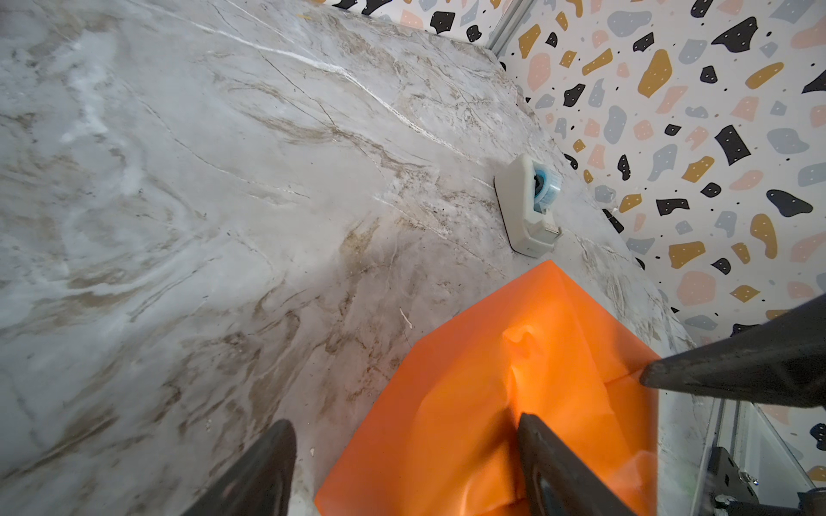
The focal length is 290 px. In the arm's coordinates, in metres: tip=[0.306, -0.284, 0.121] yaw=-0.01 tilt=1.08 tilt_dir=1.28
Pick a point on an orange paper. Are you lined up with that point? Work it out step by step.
Orange paper: pixel (534, 351)
Going straight down, the gripper lands at: (407, 432)
Offset right in the picture ≈ 0.043 m
Offset up in the picture ≈ 0.025 m
Picture right, in the arm's axes = (cos(yaw), sin(yaw)) = (cos(-0.01), sin(-0.01)) = (1.000, -0.010)
Picture up, in the arm's axes = (-sin(yaw), cos(yaw)) = (0.010, 1.000)
Move = offset right · picture right + offset up · picture up = 0.043 · (1.000, -0.010) + 0.025 · (0.010, 1.000) = (0.043, 0.025) m
New position = tip + move = (0.306, -0.284) + (0.043, 0.025) = (0.349, -0.259) m
Distance to move = √(0.043² + 0.025²) = 0.050 m
Lined up (within 0.02 m)? 0.050 ≥ 0.02, so no
